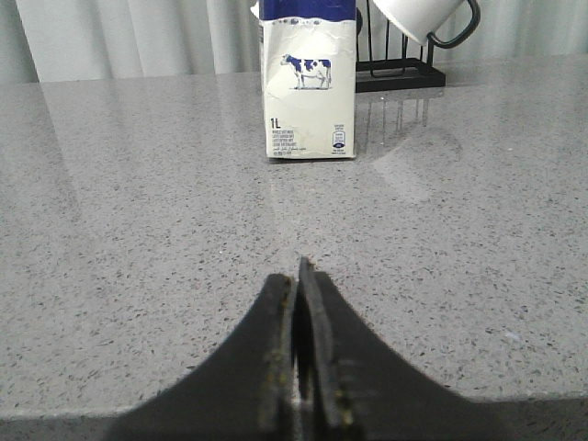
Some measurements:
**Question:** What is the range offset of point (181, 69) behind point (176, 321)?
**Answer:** 53.5 cm

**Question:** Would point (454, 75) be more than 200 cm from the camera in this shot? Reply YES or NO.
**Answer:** NO

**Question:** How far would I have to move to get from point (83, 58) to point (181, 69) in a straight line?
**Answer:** 16.2 cm

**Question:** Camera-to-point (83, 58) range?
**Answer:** 75.2 cm

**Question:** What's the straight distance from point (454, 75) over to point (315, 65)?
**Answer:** 36.0 cm

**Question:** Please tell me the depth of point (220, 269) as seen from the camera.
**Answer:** 25.5 cm

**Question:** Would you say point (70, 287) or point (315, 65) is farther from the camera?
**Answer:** point (315, 65)

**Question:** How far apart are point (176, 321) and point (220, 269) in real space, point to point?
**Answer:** 4.3 cm

